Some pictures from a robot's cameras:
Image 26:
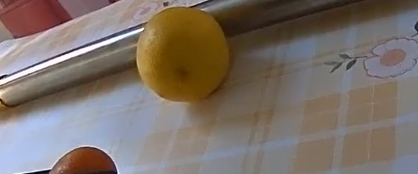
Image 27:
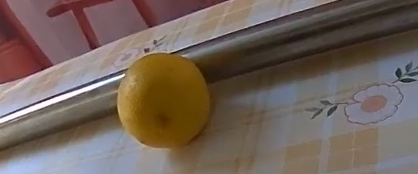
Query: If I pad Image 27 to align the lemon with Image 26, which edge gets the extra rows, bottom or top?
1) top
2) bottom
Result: 2)
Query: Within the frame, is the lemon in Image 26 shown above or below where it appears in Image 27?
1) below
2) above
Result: 2)
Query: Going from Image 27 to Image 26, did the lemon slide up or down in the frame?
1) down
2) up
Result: 2)
